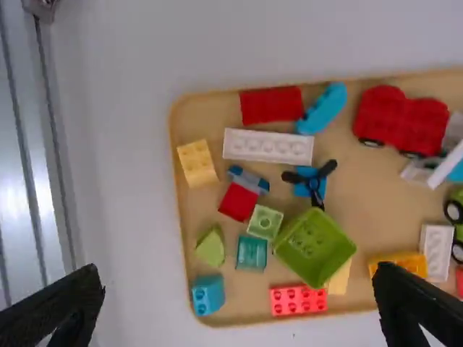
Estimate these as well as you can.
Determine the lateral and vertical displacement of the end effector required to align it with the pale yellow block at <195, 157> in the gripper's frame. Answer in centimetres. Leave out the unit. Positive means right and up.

[-4.5, -4.1]

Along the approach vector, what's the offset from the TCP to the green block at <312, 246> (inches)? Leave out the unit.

6.7

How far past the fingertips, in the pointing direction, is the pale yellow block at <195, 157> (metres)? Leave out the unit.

0.208

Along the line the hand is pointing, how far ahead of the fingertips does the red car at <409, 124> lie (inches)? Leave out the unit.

8.6

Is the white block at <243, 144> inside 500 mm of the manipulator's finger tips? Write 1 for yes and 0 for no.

1

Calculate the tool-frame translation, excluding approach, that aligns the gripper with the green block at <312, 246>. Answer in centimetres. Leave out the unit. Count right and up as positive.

[8.0, -12.9]

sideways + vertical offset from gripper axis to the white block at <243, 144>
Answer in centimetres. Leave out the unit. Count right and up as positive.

[0.6, -3.2]

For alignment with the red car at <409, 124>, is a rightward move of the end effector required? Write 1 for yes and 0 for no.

1

